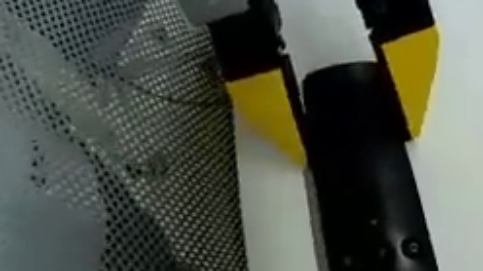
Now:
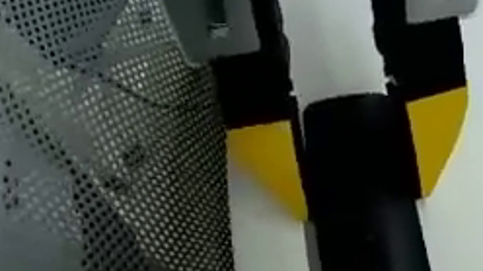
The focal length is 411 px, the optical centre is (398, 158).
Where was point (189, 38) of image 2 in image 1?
[191, 13]
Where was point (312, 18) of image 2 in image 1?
[310, 4]
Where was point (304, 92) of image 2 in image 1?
[300, 61]
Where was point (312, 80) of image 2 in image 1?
[309, 54]
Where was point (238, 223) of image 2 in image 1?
[246, 189]
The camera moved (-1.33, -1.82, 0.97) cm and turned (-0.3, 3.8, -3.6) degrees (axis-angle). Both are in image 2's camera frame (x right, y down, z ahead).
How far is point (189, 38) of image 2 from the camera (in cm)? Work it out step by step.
Match in image 1: (191, 13)
Lens distortion: too large to triangulate
Depth by eye ≈ 10.0 cm
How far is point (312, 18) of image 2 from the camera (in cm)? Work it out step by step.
Match in image 1: (310, 4)
Lens distortion: too large to triangulate
Depth by eye ≈ 20.0 cm
